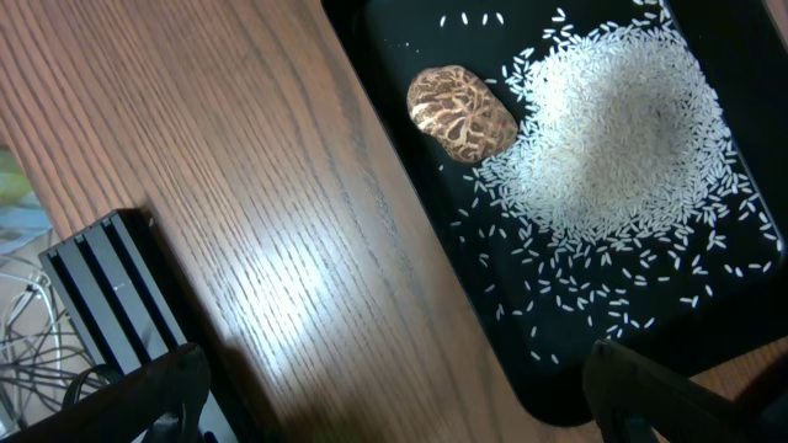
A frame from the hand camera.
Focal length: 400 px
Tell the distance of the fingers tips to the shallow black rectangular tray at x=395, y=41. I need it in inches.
Something like 7.9in.
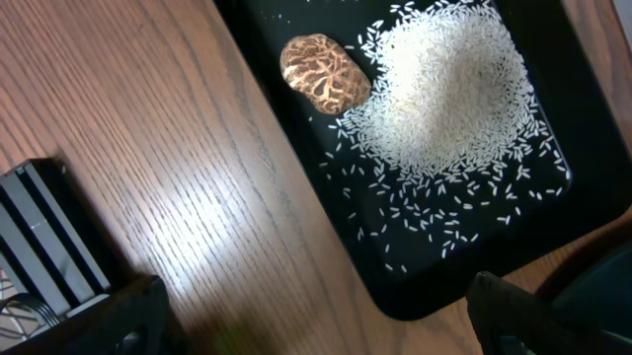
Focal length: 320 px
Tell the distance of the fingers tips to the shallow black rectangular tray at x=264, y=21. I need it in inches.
Something like 7.9in.
